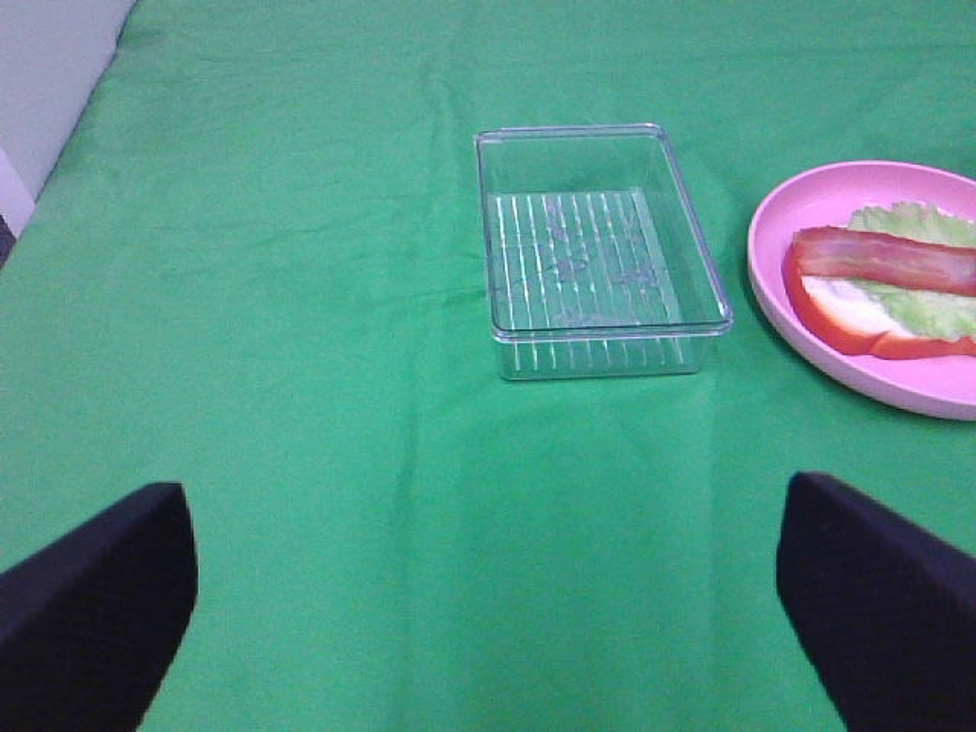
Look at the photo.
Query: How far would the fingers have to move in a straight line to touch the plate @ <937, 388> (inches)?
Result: 16.0 in
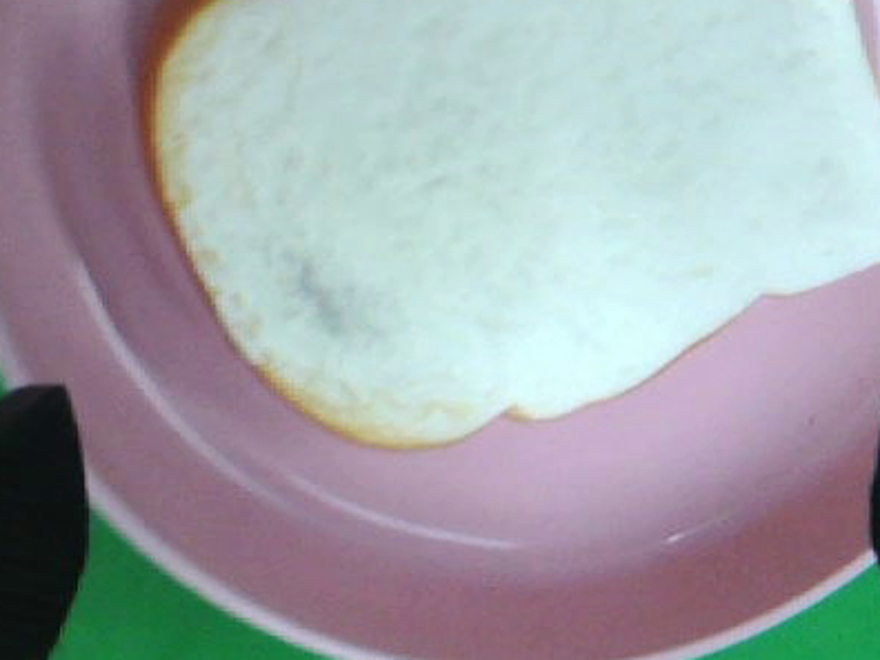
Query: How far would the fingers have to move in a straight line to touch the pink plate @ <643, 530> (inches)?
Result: 4.6 in
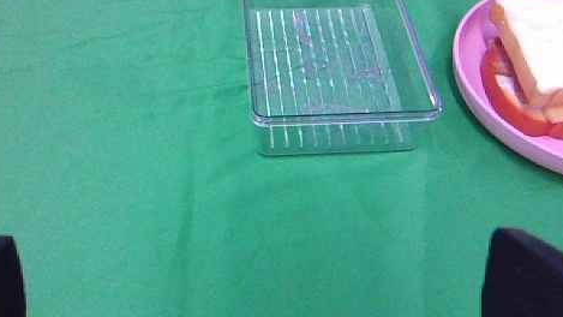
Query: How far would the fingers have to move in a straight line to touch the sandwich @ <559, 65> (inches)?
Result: 15.7 in
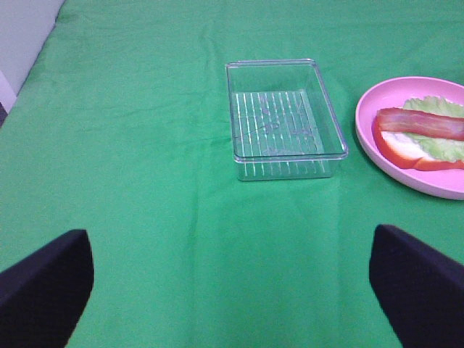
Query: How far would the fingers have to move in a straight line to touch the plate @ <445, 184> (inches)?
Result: 16.0 in
